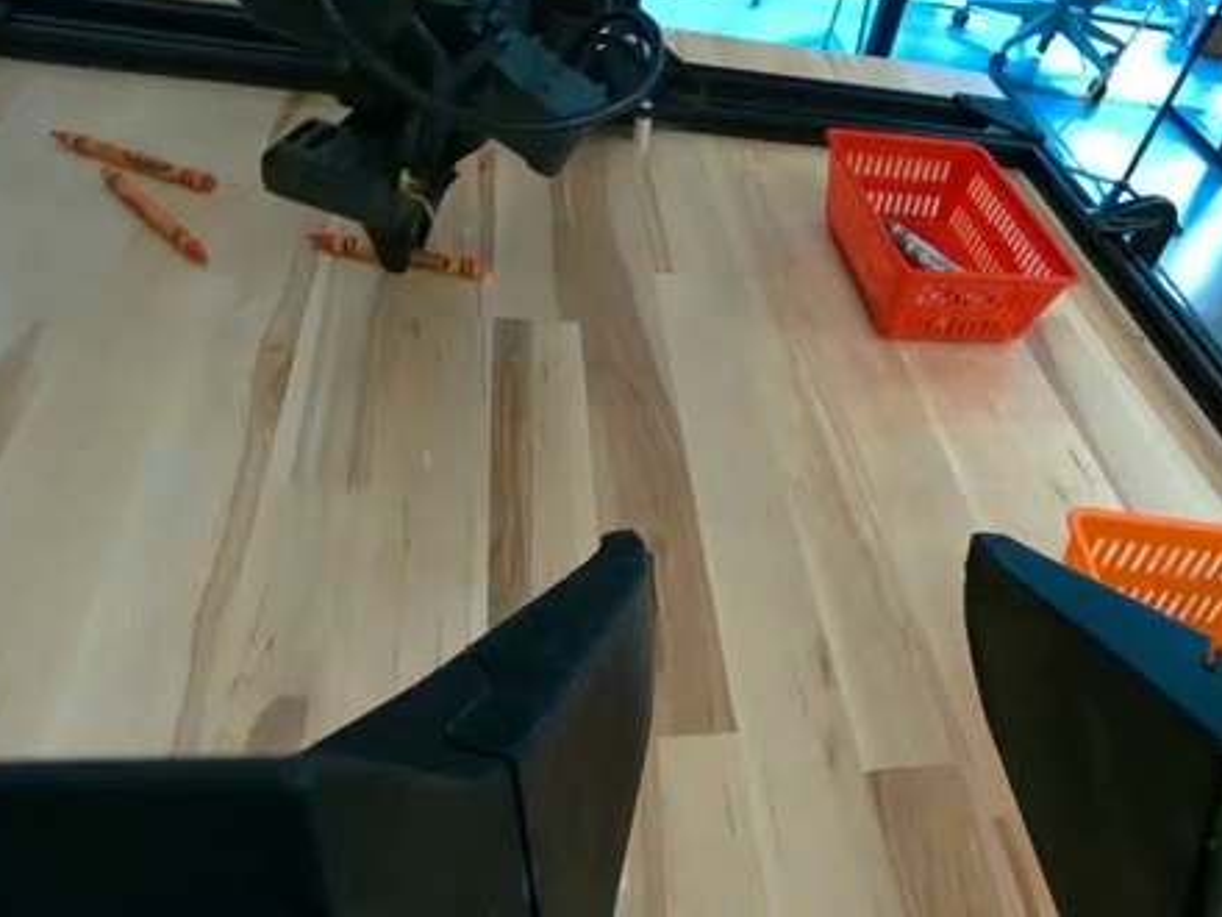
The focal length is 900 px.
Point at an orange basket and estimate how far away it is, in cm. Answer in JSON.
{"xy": [928, 184], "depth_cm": 60.6}
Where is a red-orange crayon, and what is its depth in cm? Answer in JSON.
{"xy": [131, 195], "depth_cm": 45.9}
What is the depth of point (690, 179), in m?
0.600
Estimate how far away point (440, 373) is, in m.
0.423
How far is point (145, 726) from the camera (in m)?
0.283
